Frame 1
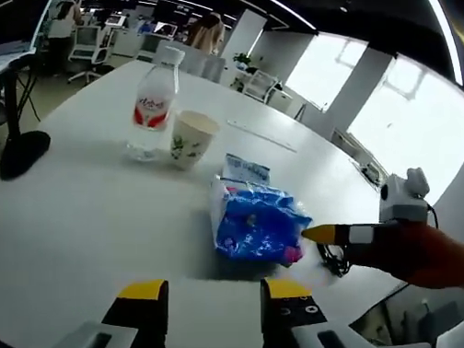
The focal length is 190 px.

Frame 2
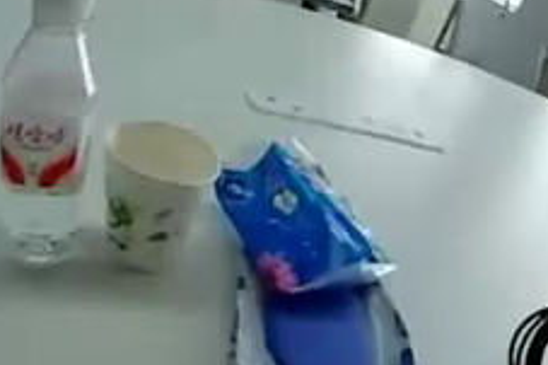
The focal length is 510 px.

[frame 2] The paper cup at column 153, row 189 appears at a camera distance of 28.4 centimeters.
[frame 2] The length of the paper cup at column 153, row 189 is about 9.8 centimeters.
